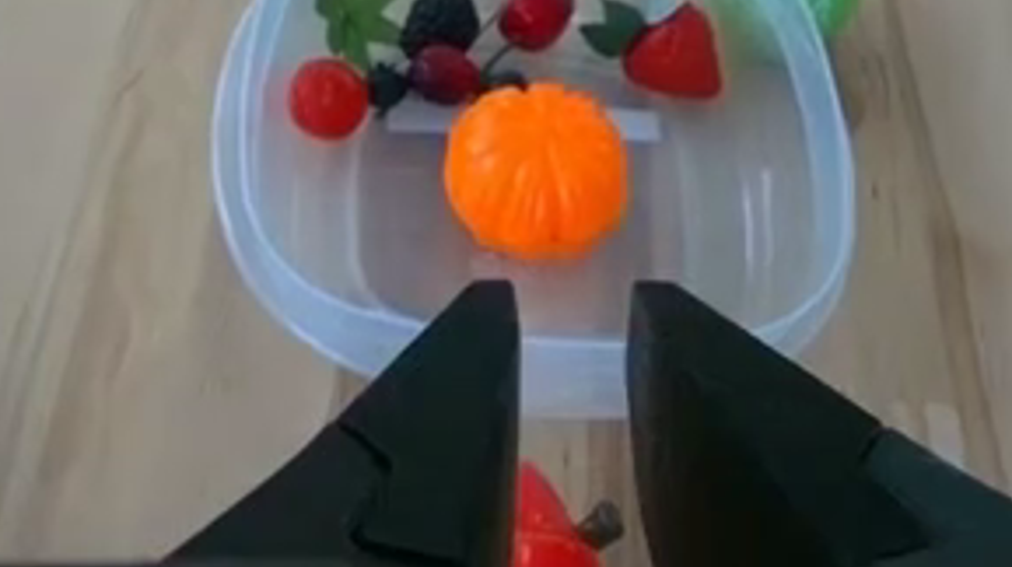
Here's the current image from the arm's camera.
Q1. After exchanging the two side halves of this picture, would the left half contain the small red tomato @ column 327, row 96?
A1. no

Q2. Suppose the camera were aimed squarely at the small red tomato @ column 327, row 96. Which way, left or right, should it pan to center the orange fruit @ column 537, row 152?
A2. right

